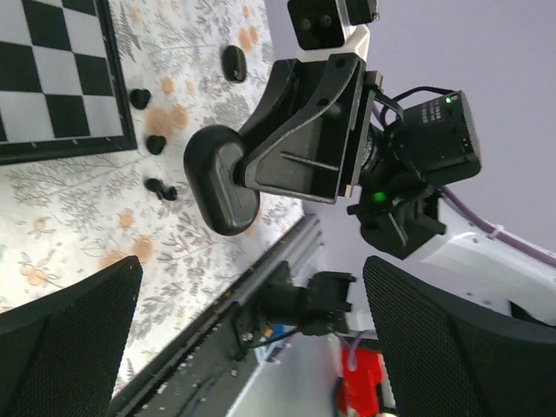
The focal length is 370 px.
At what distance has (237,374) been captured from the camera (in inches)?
20.78

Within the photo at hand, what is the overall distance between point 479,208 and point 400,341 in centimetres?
71.4

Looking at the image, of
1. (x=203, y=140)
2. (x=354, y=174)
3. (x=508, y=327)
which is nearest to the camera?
(x=508, y=327)

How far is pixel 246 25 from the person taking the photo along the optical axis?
62.9 cm

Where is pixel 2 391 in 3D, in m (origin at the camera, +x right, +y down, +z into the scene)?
(-0.049, 0.033, 0.063)

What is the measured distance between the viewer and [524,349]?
0.062 metres

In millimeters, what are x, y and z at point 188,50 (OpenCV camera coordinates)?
(-118, -205, 481)

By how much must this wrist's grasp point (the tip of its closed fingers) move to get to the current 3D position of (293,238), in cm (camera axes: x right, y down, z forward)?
(3.9, 4.0, 59.8)

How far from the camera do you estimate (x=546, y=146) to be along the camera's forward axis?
0.660 m

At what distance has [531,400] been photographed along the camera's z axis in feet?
0.204

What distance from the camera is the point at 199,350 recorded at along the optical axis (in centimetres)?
46.1

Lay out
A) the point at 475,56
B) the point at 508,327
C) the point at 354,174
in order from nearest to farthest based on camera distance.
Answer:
the point at 508,327
the point at 354,174
the point at 475,56

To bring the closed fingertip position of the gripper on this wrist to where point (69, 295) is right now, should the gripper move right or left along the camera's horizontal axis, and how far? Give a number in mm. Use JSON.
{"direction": "left", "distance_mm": 45}

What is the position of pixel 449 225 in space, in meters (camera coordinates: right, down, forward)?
(0.167, 0.017, 0.371)

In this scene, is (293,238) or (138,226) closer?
(138,226)

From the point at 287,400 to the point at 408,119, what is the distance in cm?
56.4

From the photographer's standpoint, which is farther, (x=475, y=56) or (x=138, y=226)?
(x=475, y=56)

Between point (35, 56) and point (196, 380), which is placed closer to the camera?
point (35, 56)

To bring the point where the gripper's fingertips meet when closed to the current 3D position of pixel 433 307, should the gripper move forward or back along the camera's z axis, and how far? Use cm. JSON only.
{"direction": "back", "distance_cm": 5.5}

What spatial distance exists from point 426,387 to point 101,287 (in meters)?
0.093

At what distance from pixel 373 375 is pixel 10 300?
2.926 feet

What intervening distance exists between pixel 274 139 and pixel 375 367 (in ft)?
2.955

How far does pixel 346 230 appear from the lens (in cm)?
87.0

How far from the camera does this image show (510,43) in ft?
2.067

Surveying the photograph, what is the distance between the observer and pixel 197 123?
492mm

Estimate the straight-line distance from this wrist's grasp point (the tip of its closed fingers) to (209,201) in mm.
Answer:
64

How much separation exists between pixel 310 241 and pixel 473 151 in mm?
547
